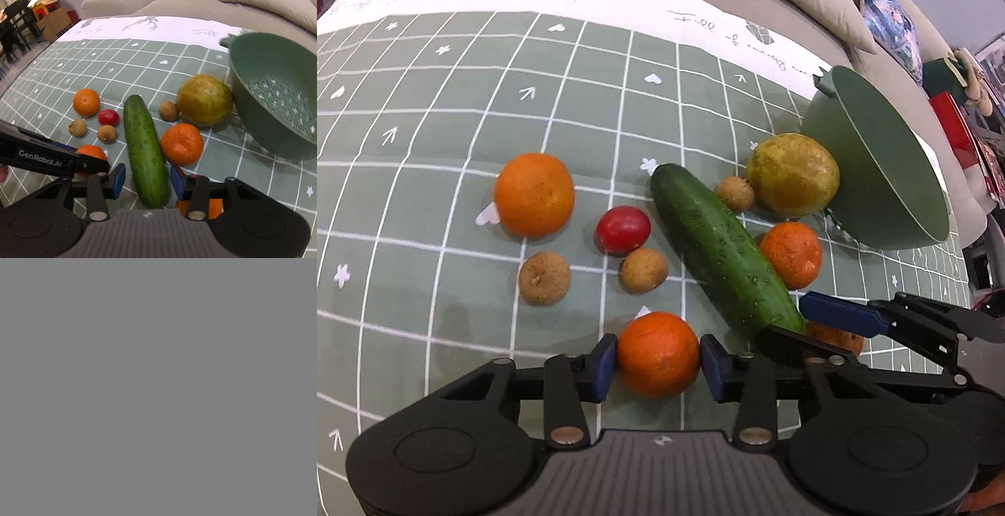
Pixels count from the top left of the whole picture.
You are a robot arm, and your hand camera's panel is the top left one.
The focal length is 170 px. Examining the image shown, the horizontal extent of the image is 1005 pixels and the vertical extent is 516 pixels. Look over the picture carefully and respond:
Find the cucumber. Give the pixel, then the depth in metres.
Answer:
[146,149], 0.176 metres

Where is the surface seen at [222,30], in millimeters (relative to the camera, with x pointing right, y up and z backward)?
(167, 247, -351)

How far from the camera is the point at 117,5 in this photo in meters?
0.544

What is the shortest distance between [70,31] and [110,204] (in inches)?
26.17

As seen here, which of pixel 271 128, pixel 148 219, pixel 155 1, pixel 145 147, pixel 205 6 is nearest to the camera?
pixel 148 219

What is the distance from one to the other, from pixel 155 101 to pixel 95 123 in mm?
100

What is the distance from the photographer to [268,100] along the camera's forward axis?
0.224 m

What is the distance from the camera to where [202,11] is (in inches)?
16.86

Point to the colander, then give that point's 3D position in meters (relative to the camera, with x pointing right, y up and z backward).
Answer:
(285,102), at (0.210, 0.043, -0.217)

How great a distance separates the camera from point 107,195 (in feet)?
0.311

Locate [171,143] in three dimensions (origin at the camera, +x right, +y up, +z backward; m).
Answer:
(0.014, -0.015, -0.176)

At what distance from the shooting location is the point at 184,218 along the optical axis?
0.052 m

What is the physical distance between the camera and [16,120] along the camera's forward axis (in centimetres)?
30.2

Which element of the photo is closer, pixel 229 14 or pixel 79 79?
pixel 79 79

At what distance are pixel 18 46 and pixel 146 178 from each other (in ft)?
11.327

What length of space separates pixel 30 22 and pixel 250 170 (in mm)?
3049

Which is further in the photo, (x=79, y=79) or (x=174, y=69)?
(x=79, y=79)

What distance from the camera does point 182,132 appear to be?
0.574 feet

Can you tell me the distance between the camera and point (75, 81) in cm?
32.0
